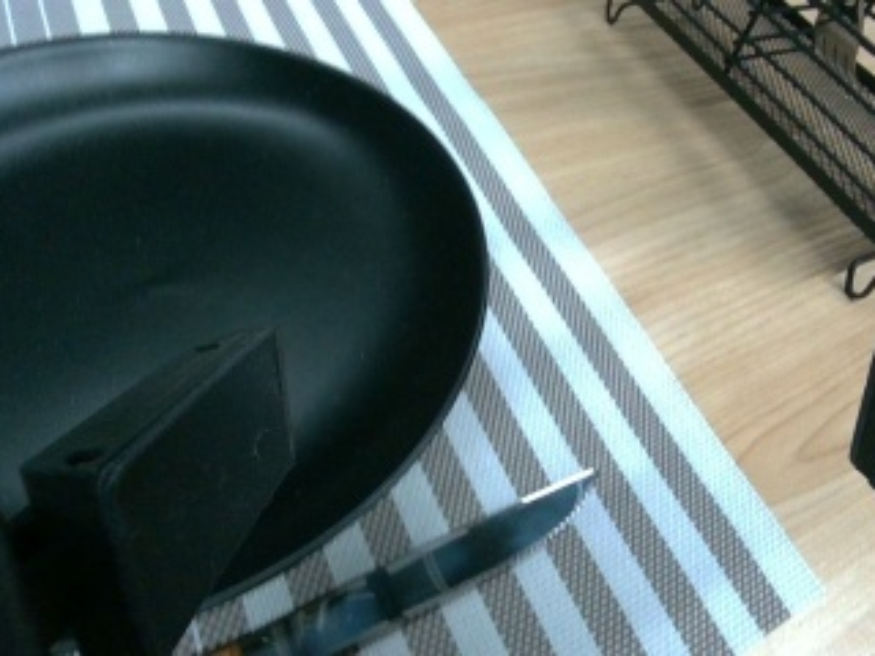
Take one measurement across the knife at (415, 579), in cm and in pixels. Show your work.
True span ~ 1.4 cm
Opposite edges: (405, 559), (430, 608)
Apparent span = sqrt((430 - 405)**2 + (608 - 559)**2) = 55 px
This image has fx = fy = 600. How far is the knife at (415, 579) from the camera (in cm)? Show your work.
Distance from the camera = focal length * true span / apparent span = 600 * 1.4 / 55 = 15.3 cm
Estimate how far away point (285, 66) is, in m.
0.232
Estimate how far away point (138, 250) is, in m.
0.199
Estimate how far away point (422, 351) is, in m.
0.185
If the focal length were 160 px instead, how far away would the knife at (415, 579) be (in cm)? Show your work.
Distance from the camera = focal length * true span / apparent span = 160 * 1.4 / 55 = 4.1 cm
